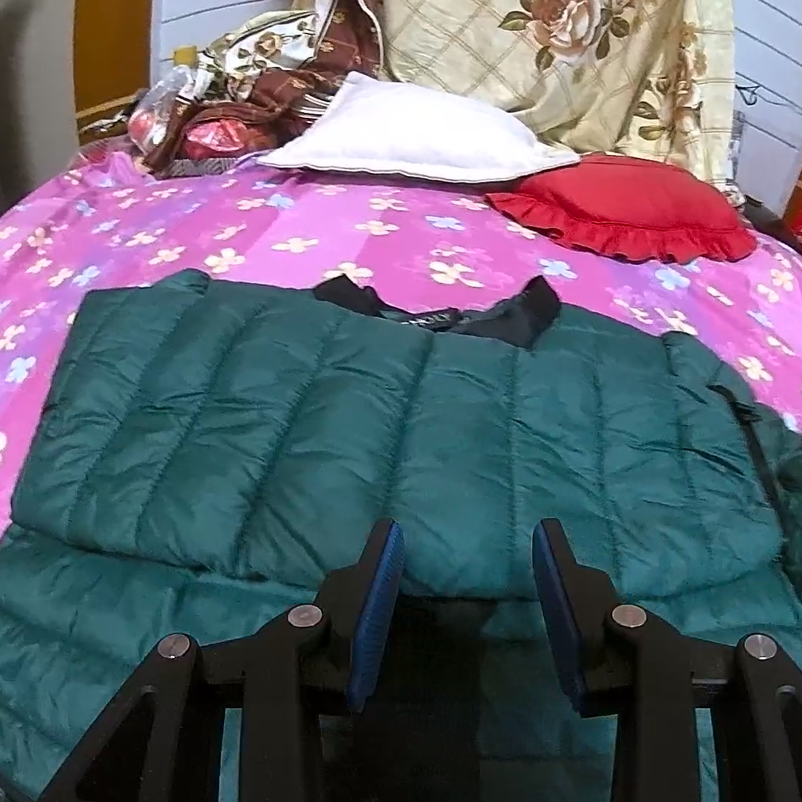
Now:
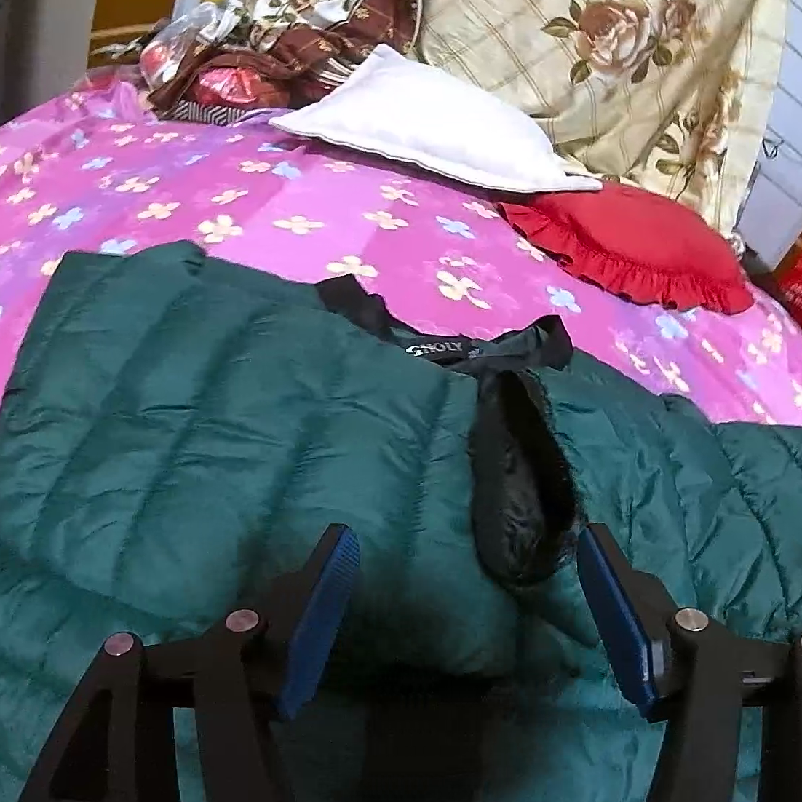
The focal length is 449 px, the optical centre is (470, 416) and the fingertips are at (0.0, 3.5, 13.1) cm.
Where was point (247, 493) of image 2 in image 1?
[249, 450]
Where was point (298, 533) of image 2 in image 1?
[293, 477]
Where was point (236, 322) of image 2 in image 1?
[236, 322]
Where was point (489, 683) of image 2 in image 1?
[487, 608]
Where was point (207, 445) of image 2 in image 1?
[214, 419]
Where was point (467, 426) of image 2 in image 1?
[450, 371]
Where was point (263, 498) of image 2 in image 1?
[262, 452]
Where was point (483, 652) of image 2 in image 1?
[473, 570]
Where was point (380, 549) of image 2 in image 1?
[365, 482]
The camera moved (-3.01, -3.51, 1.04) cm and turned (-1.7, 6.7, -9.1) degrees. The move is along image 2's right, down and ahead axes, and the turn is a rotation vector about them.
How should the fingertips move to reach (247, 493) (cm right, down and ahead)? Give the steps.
Same point in image 1: (249, 450)
Lens distortion: too large to triangulate
Depth ≈ 14.7 cm
Right of the camera ≈ -8.1 cm
Down from the camera ≈ 2.8 cm
Offset = (right, down, depth) − fingertips = (-8.1, 2.8, 14.7) − (0.0, 3.5, 13.1) = (-8.1, -0.7, 1.6) cm
Would the fingertips close on that exact spot? no
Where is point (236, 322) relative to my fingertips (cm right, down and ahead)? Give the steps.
Same point in image 1: (236, 322)
Lens distortion: too large to triangulate
Depth ≈ 19.0 cm
Right of the camera ≈ -11.2 cm
Down from the camera ≈ -4.5 cm
Offset = (right, down, depth) − fingertips = (-11.2, -4.5, 19.0) − (0.0, 3.5, 13.1) = (-11.2, -8.0, 5.9) cm
Would the fingertips close on that exact spot? no
